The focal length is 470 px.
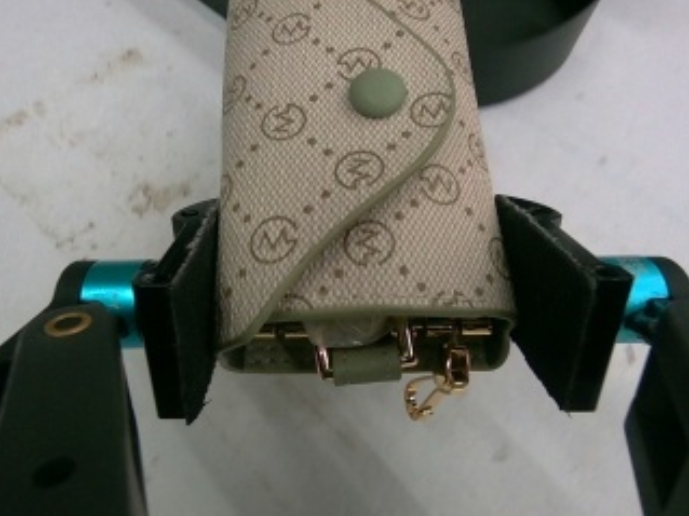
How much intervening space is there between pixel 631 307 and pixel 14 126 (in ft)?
0.672

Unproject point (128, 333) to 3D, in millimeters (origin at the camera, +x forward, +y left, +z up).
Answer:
(80, 38, -13)

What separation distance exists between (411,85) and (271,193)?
0.120ft

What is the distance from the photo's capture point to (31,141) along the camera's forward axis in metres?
0.168

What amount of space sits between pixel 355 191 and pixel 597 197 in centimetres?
12.4

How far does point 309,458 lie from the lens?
0.124 m

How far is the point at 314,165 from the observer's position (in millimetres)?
90

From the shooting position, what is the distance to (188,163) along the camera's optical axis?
0.167m

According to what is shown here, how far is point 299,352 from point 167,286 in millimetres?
31

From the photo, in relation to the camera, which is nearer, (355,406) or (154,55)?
(355,406)

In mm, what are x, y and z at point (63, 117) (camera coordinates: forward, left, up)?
(175, 108, 54)

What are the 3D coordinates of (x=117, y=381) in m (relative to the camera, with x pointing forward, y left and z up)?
(0.059, 0.029, -0.016)

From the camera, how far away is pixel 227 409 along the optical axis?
0.420ft

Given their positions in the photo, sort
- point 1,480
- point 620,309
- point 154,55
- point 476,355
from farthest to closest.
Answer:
1. point 154,55
2. point 476,355
3. point 620,309
4. point 1,480

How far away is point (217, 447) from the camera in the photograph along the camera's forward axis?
12.3 centimetres

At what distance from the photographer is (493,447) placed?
0.427ft

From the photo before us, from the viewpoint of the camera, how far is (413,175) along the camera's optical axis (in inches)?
3.58

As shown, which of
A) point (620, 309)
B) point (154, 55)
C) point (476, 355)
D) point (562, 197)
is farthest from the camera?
point (154, 55)

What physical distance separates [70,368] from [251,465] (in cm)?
7.4

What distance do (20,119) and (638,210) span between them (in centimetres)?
23.2

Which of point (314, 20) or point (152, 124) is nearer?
point (314, 20)

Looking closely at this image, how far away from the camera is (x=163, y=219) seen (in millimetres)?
155

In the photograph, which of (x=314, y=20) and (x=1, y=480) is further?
(x=314, y=20)
